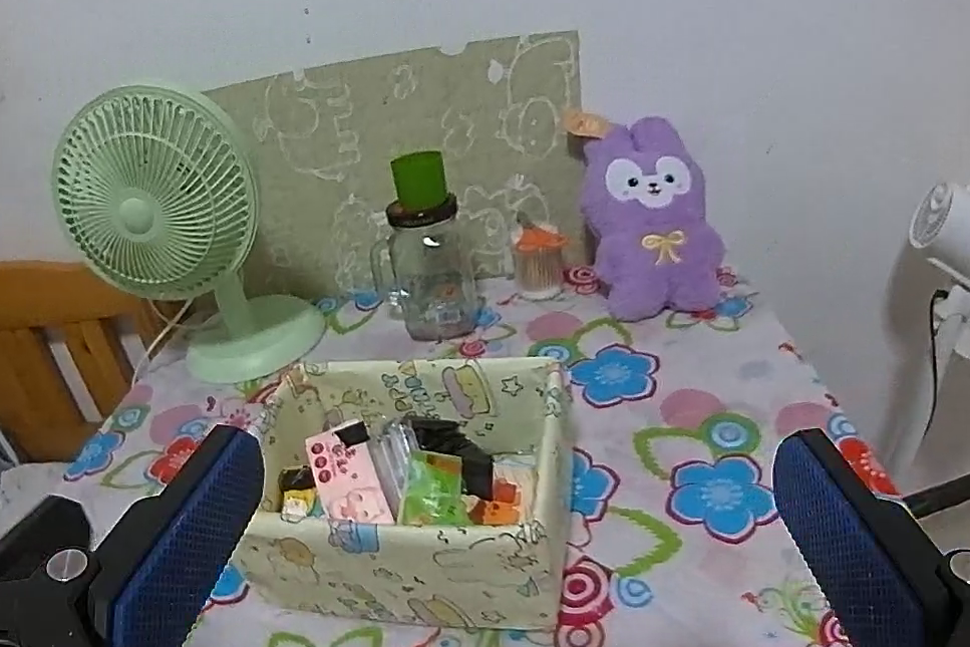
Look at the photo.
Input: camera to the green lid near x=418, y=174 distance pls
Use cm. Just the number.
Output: 58.2
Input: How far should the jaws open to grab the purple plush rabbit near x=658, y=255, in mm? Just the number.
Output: 119
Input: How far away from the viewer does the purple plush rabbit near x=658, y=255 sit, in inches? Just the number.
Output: 23.9
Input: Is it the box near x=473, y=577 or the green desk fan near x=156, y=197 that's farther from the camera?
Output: green desk fan
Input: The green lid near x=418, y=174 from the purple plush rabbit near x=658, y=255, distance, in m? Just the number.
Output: 0.249
